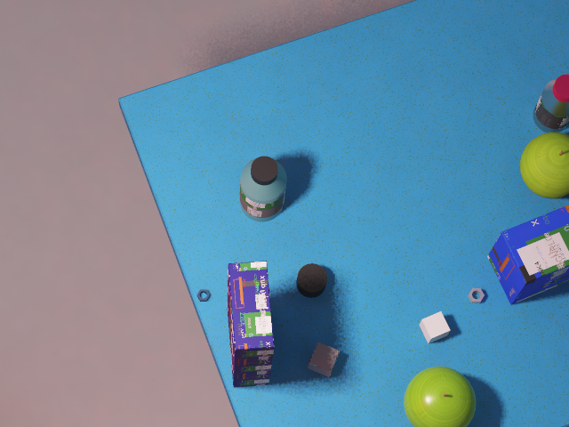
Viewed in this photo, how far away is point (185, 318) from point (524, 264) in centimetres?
104.7

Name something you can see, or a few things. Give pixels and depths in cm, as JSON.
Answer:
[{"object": "cap", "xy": [311, 280], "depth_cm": 173.8}, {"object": "box", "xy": [250, 323], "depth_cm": 155.4}]

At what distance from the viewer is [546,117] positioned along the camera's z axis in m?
1.800

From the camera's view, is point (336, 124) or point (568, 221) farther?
point (336, 124)

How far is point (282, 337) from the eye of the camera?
5.709 ft

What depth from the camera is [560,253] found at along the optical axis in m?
1.685

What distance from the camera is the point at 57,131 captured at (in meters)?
2.723

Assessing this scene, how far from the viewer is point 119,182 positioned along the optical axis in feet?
8.849

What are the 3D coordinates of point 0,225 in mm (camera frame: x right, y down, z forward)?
(-495, 21, 2664)

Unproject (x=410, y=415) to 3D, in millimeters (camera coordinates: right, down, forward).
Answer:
(138, 221, 1671)

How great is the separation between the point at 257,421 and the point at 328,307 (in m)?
0.155

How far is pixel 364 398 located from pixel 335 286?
0.441ft

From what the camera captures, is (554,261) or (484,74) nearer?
(554,261)

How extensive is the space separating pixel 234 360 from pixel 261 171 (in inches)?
8.66

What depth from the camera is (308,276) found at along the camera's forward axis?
1739 millimetres

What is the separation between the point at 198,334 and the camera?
2.617 metres

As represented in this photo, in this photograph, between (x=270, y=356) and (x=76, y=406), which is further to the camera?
(x=76, y=406)

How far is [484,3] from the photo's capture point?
188.4 cm
